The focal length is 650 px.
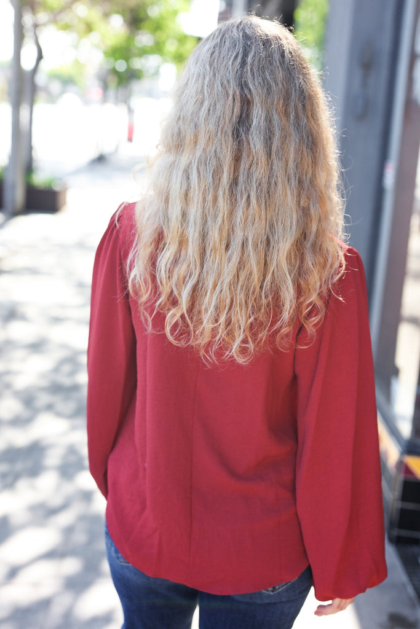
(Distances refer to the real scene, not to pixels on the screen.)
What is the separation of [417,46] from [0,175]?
9.21m

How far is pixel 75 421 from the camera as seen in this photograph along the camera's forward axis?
14.2 feet

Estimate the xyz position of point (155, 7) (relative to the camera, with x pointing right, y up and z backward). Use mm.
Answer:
(-1609, 9132, -19203)

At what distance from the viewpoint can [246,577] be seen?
134cm

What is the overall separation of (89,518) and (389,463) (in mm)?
1601

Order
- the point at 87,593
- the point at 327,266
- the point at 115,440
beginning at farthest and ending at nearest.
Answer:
the point at 87,593, the point at 115,440, the point at 327,266

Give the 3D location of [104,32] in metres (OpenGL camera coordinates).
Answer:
(-2.62, 7.03, -16.08)

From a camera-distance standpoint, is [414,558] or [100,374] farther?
[414,558]

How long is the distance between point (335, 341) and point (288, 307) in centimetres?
14

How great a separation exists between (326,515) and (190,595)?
379mm

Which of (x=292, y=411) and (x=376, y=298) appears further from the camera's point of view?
(x=376, y=298)

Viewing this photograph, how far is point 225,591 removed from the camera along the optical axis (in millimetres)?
1348

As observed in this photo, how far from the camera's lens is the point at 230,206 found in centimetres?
127

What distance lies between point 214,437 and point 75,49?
18.3m

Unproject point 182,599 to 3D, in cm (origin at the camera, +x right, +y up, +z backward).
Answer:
(-6, -65, -147)

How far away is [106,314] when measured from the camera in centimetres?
147

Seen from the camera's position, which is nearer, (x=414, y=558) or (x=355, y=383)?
(x=355, y=383)

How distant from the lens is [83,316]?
649 centimetres

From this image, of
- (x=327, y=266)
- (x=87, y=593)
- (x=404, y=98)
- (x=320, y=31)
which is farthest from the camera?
(x=320, y=31)

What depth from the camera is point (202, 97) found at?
1.27 metres

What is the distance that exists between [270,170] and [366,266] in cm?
347

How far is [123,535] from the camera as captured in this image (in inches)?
55.9

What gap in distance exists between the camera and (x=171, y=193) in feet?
4.26
